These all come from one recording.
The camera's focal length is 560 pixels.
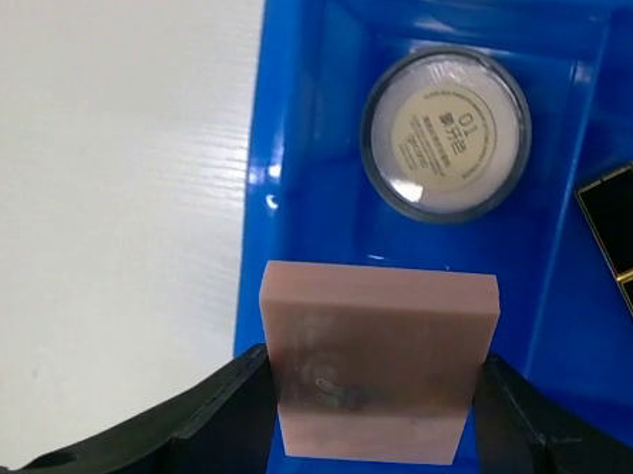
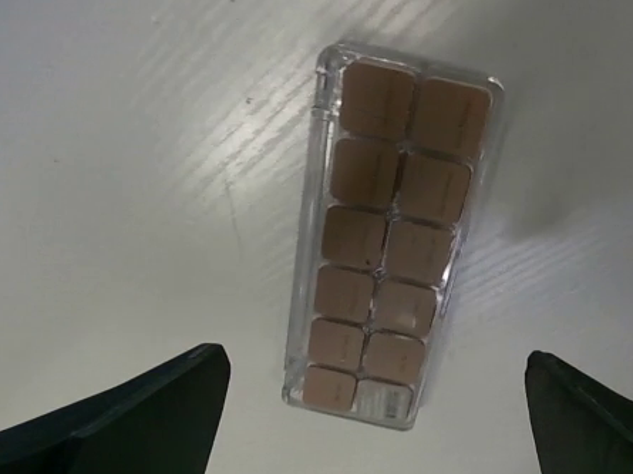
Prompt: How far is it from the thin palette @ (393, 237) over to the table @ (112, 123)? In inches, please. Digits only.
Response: 3.8

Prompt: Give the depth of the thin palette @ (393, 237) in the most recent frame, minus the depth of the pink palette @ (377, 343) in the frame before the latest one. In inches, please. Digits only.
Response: 1.6

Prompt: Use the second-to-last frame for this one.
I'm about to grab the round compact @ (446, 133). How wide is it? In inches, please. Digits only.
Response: 2.3

